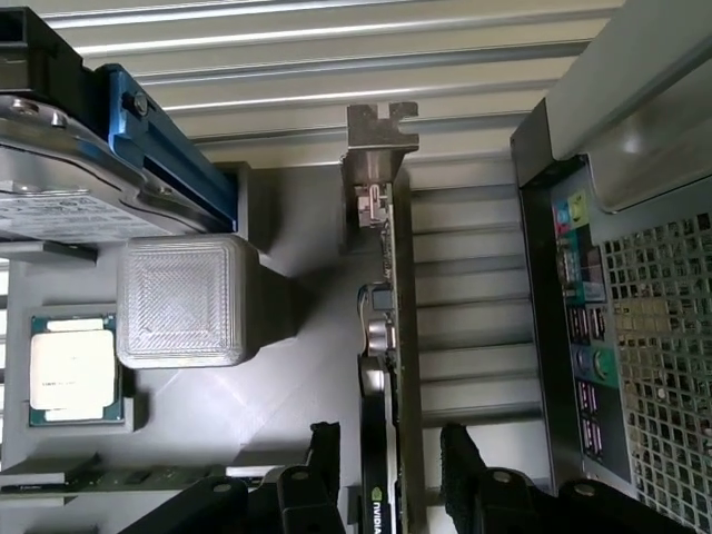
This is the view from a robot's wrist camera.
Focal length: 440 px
Estimate depth: the gpu at (384, 312).
[a] 6.2 in [b] 3.1 in [c] 1.5 in
[a] 6.2 in
Range to the processor chip at (72, 374)?
[a] 8.5 in [b] 4.0 in [c] 12.4 in [d] 5.8 in
[a] 8.5 in
Relative to the point at (599, 371), how far back does the point at (448, 346) sit?
[a] 1.1 in [b] 1.7 in
[b] 1.7 in
Out of the point at (600, 508) and the point at (122, 411), which is closer in?
[a] the point at (122, 411) [b] the point at (600, 508)
[b] the point at (600, 508)
